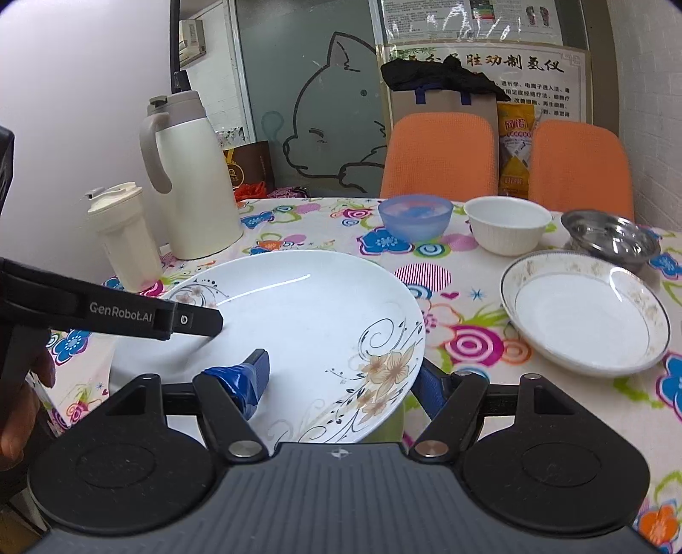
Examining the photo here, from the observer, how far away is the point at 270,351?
0.539 feet

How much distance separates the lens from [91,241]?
49.9cm

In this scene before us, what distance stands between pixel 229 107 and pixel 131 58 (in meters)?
1.379

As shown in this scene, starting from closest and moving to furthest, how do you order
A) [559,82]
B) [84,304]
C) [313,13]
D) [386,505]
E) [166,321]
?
[386,505], [84,304], [166,321], [559,82], [313,13]

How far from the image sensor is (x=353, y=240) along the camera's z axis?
439 millimetres

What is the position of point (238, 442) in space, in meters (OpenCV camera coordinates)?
(-0.021, 0.034, 0.057)

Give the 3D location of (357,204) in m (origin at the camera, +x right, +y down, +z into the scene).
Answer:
(0.029, -0.136, 0.575)

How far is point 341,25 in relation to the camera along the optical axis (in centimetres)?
118.4

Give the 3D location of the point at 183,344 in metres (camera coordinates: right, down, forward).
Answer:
(-0.092, 0.038, 0.166)

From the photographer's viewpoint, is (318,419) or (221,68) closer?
(318,419)

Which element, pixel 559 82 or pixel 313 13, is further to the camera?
pixel 313 13

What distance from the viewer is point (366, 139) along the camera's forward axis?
1480 millimetres

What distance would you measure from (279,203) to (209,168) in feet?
0.798

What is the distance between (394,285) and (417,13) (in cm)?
146.4

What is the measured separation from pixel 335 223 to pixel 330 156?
48.94 inches

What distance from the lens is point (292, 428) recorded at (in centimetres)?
12.6

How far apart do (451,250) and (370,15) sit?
1.388 metres

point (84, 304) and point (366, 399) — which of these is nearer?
point (84, 304)

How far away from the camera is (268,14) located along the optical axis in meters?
1.266

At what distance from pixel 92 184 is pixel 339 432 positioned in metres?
0.676

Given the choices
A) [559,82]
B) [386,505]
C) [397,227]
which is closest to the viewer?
[386,505]

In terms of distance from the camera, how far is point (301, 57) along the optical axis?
136.0cm

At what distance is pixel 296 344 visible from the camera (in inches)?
6.52
